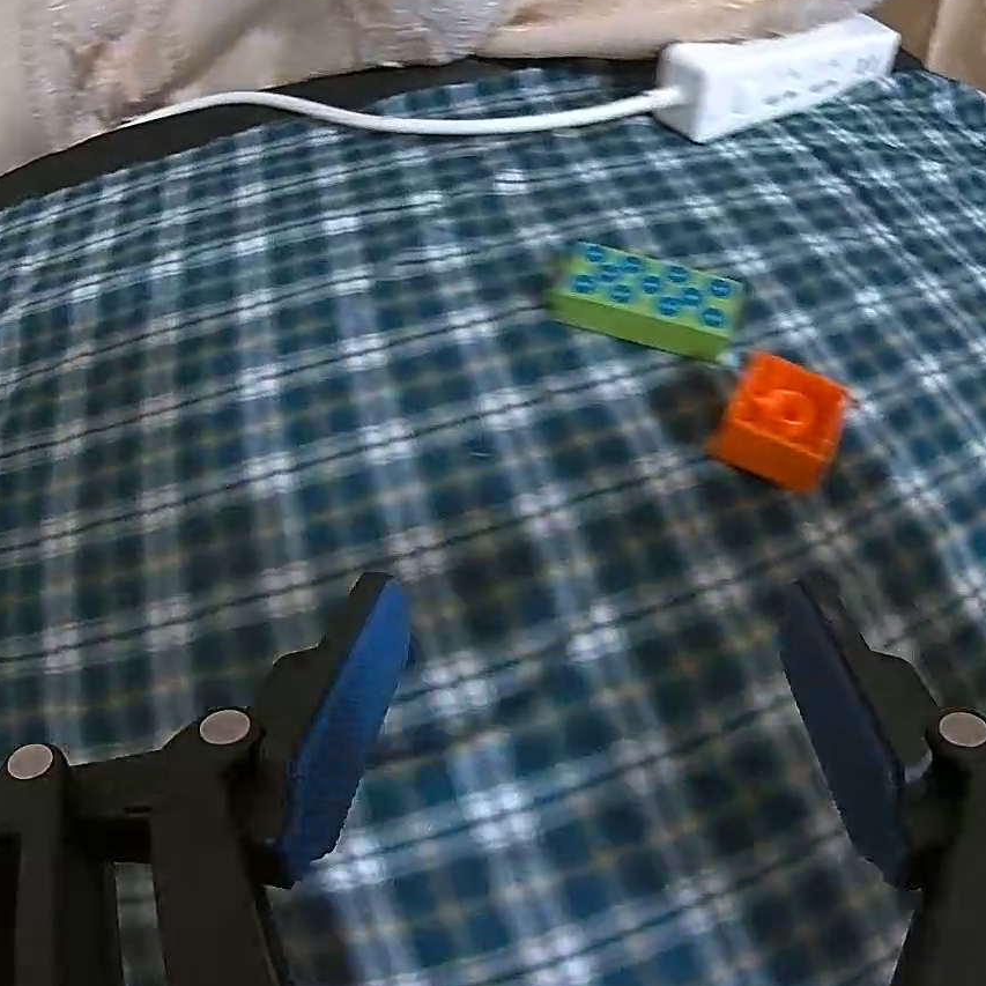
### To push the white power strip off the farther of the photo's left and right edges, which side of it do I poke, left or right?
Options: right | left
right

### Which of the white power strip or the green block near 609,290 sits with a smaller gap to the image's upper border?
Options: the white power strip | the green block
the white power strip

